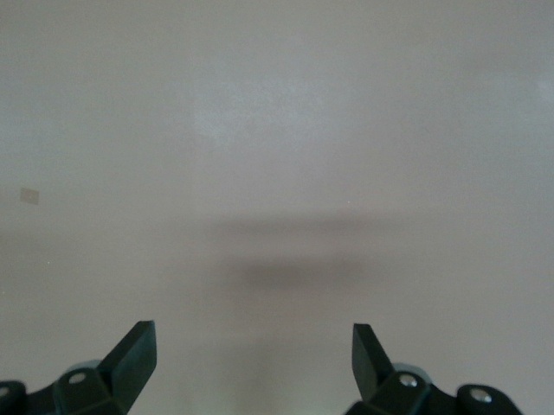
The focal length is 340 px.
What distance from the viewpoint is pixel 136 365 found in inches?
5.10

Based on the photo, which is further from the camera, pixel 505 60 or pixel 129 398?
pixel 505 60

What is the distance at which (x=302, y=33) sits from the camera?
1.686 ft

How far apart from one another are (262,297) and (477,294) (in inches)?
14.65

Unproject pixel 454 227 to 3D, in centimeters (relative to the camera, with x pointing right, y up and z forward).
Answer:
(29.4, -3.2, 56.0)

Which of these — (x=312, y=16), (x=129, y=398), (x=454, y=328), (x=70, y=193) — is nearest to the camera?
(x=129, y=398)

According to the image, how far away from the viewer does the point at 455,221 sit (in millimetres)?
558

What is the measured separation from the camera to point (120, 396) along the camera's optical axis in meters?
0.118

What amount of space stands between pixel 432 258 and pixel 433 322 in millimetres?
115

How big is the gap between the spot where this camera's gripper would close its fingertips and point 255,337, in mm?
456

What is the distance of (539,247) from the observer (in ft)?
1.855

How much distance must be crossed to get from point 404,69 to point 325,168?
0.647 feet

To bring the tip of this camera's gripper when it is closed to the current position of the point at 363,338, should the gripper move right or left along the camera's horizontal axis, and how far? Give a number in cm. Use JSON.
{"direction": "right", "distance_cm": 4.4}

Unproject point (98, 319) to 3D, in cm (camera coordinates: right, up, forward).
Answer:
(-31.6, -19.4, 58.1)

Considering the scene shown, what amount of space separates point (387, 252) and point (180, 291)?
0.359 m

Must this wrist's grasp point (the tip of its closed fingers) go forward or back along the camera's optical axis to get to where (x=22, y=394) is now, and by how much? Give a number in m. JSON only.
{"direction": "back", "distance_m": 0.060}

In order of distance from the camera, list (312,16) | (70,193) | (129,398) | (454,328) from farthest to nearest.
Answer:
(454,328) → (70,193) → (312,16) → (129,398)

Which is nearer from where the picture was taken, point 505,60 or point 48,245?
point 505,60

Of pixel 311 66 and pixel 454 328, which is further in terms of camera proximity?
pixel 454 328

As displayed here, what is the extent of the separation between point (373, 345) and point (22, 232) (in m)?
0.637

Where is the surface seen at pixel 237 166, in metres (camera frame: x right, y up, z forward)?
(-0.067, 0.069, 0.543)

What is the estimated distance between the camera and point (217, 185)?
0.547m

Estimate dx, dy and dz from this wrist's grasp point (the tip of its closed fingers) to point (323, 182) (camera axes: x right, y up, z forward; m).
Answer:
(0.083, 0.102, 0.385)

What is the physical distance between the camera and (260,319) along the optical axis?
583 mm

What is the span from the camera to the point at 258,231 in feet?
1.835

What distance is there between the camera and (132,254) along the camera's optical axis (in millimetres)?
564

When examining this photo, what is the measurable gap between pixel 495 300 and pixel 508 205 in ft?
0.549
